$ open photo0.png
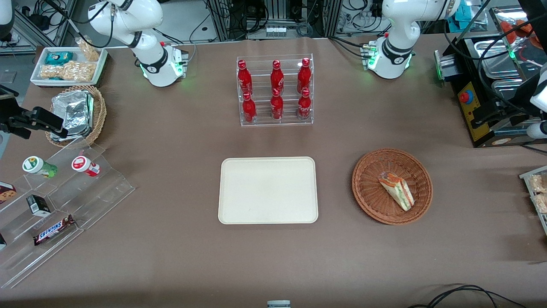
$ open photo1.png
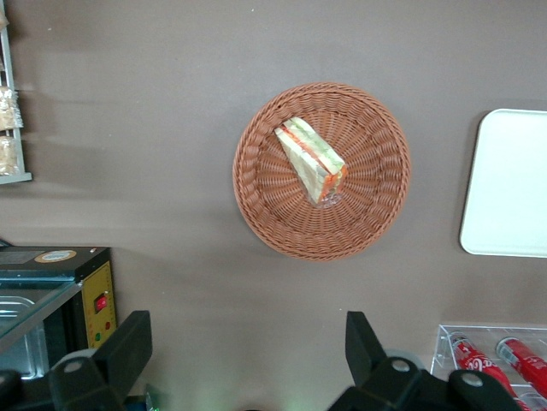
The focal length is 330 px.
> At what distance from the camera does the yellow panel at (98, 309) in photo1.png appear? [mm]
576
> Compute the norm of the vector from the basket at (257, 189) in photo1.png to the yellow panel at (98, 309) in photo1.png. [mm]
348
